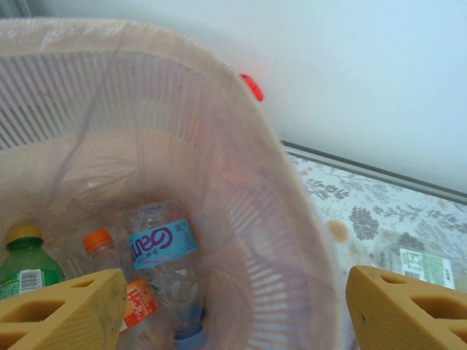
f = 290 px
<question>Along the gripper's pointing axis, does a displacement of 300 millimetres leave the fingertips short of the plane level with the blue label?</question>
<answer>no</answer>
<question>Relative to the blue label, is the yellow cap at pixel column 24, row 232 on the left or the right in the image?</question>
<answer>left</answer>
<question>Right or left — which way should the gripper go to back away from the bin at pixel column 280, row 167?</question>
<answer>left</answer>
